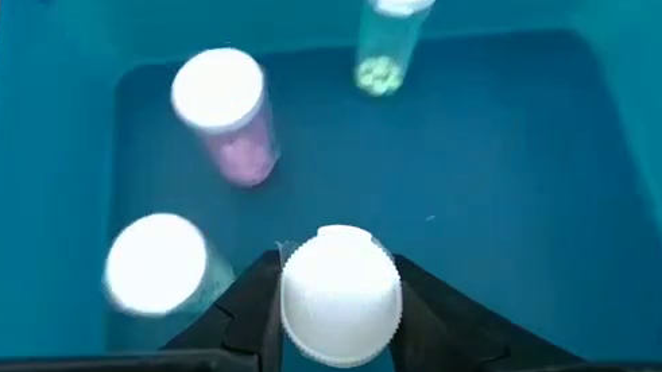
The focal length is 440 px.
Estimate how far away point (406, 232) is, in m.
0.180
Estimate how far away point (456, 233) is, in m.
0.179
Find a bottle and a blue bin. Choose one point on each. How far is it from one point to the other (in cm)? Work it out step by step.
Bottle: pixel (339, 295), depth: about 8.8 cm
Blue bin: pixel (54, 159), depth: about 15.5 cm
Gap in the image plane: about 10.2 cm
Depth gap = 15.5 - 8.8 = 6.7 cm
Total distance = sqrt(gap in the image plane^2 + depth gap^2) = sqrt(10.2^2 + 6.7^2) = 12.2 cm
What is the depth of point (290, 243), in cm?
17.7
